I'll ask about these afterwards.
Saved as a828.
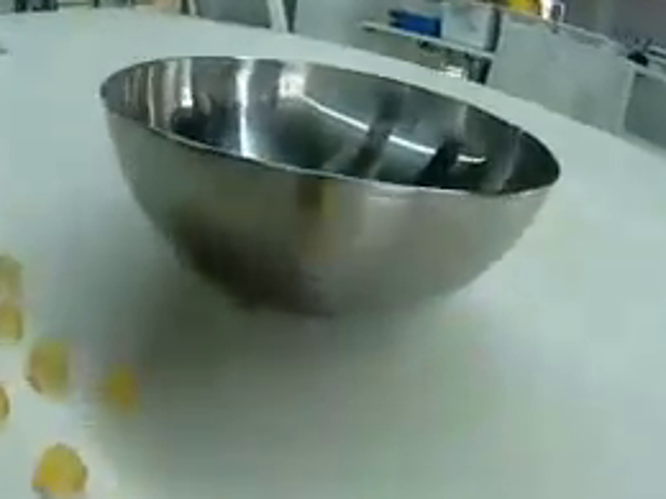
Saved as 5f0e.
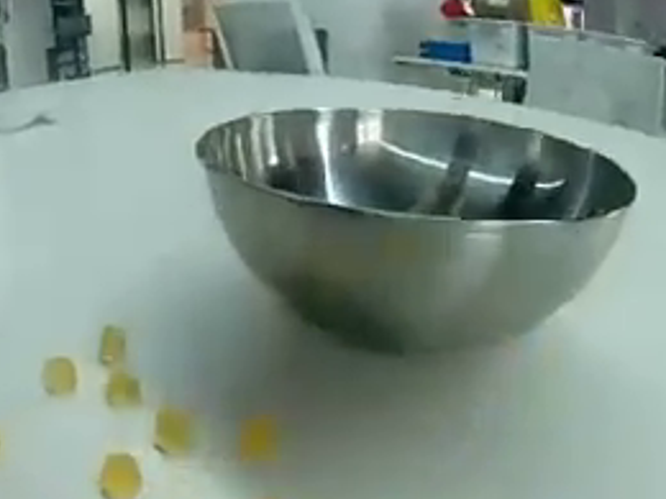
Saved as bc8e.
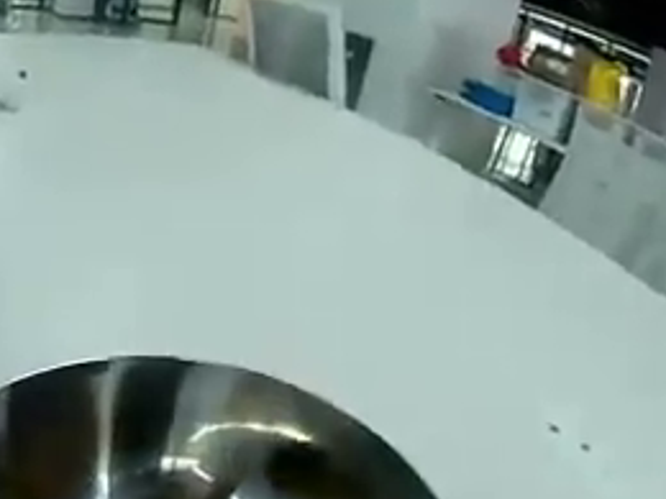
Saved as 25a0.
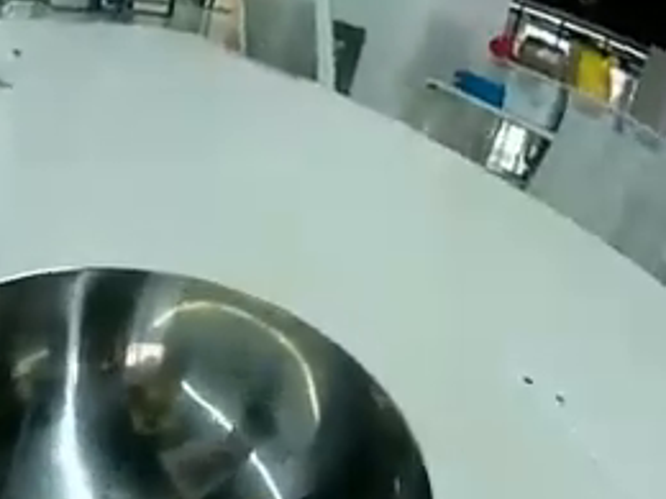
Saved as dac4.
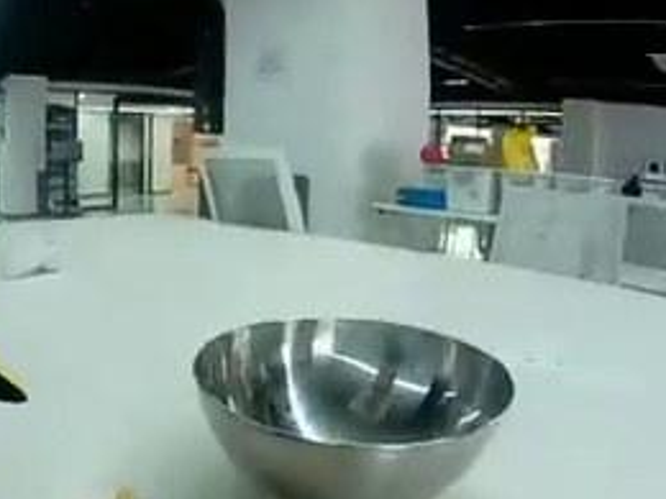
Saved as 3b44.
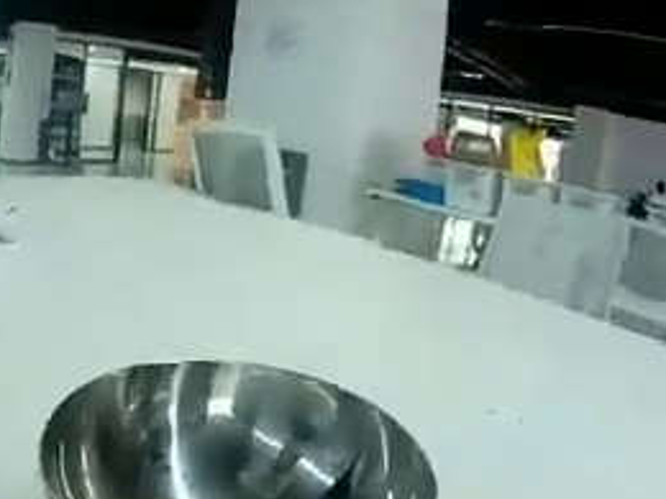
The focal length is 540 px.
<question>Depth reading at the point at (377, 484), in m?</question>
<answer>0.26</answer>
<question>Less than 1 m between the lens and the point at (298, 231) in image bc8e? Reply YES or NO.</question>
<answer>YES</answer>
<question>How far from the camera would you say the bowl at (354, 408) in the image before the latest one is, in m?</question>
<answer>0.36</answer>
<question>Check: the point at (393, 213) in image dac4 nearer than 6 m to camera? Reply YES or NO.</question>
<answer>YES</answer>
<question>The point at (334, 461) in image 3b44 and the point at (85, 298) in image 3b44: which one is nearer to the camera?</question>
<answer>point at (334, 461) in image 3b44</answer>
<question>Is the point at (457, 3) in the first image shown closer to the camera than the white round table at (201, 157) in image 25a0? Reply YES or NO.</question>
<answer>NO</answer>
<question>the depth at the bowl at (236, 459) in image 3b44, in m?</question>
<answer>0.29</answer>
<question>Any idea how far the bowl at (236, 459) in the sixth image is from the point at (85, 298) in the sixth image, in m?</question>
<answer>0.44</answer>
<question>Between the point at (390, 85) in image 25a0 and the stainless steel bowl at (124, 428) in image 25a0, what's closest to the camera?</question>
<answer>stainless steel bowl at (124, 428) in image 25a0</answer>
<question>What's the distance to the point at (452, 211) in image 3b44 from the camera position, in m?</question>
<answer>2.68</answer>
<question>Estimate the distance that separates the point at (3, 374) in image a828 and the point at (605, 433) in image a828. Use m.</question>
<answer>0.24</answer>
